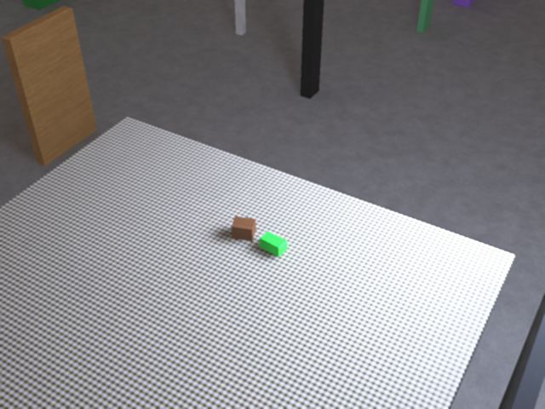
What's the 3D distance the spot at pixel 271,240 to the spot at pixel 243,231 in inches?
About 2.2 in.
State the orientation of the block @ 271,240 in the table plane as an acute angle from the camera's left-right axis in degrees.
About 37°.
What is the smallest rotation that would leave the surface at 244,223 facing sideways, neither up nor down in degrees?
About 89°.
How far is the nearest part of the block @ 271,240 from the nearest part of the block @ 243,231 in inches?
About 0.8 in.
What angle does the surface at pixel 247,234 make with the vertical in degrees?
About 0°.
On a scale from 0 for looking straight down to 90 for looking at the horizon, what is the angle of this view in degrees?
About 50°.
